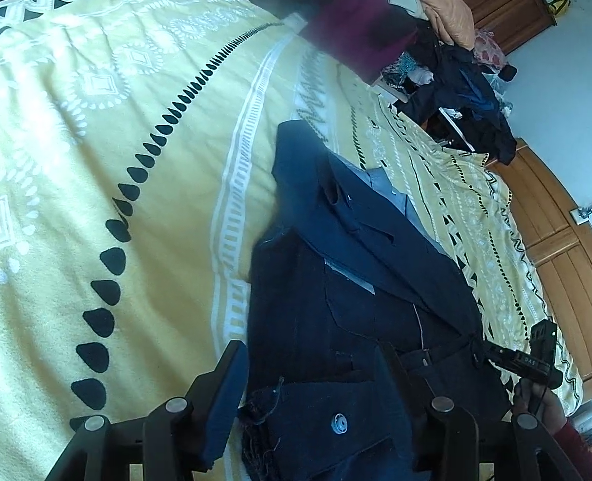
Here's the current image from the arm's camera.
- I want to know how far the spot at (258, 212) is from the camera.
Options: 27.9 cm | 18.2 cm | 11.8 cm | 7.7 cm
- 27.9 cm
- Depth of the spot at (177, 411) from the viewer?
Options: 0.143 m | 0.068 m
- 0.068 m
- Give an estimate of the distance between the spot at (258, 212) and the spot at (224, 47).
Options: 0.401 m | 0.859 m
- 0.401 m
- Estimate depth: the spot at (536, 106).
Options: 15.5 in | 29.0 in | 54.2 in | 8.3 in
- 54.2 in
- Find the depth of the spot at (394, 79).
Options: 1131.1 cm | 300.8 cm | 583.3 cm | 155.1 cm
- 155.1 cm
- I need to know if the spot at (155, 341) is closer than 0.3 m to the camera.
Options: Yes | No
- Yes
